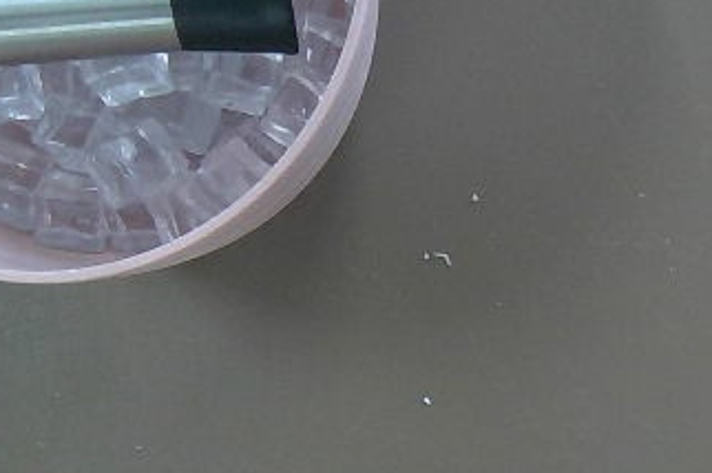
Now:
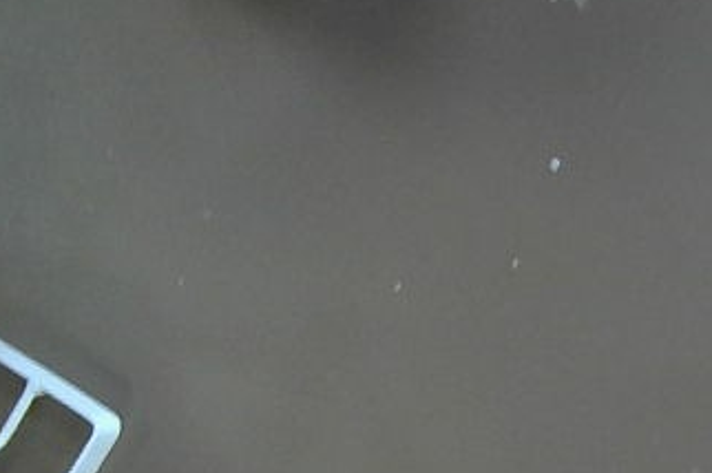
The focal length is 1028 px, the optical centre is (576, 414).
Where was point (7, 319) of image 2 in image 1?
out of view
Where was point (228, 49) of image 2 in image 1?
[154, 313]
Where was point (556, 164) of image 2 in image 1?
[428, 399]
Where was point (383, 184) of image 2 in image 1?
[285, 422]
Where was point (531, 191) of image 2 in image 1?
[408, 424]
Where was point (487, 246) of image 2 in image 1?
[373, 471]
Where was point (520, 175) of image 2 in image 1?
[399, 411]
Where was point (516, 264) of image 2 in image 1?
out of view
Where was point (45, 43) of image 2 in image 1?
[2, 310]
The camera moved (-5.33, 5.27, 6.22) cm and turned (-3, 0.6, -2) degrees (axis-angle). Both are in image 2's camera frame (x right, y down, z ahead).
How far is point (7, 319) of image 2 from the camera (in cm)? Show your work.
In image 1: out of view, so can't triangulate
Estimated depth ≈ 34.2 cm
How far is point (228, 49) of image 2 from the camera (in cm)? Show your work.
In image 1: (154, 313)
Lens distortion: small
With the camera's turn undone = (154, 313) rotated by (3, -0.6, 2) degrees = (143, 243)
Parallax in y = 243 - 49 = 194 px
Pixels from centre = 243 - 414 = -171 px
Depth = (focal length * move down - pixels from centre * move ahead) / parallax = (1028 * 5.27 - (-171) * 6.22) / 194 = (5417.56 - (-1063.62)) / 194 = 6481.18 / 194 = 33.4 cm
